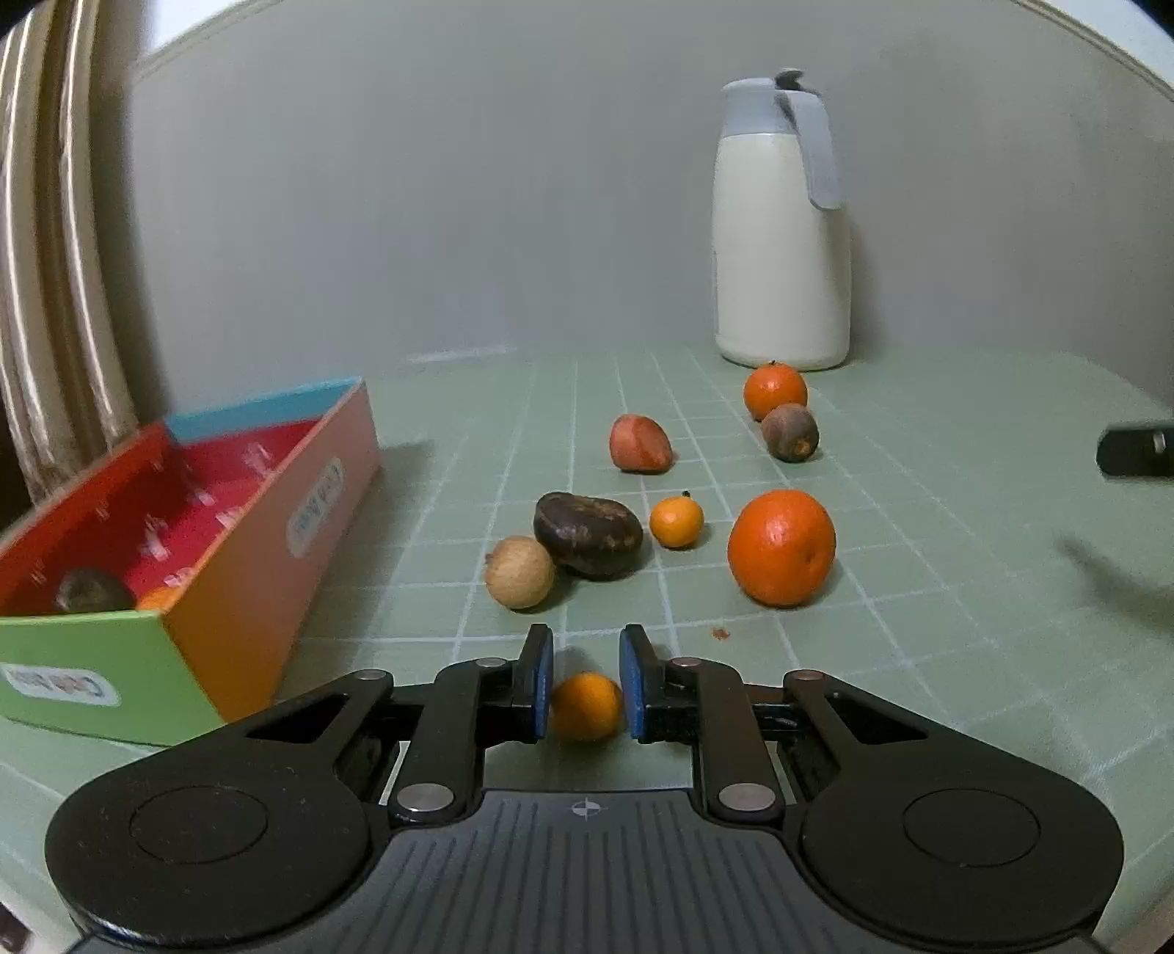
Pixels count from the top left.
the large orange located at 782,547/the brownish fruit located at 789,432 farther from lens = brownish fruit
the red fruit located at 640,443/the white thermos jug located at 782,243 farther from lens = white thermos jug
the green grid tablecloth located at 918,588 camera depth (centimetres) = 18.0
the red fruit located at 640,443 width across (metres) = 0.035
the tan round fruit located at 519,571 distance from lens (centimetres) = 18.7
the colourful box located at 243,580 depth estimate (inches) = 6.0
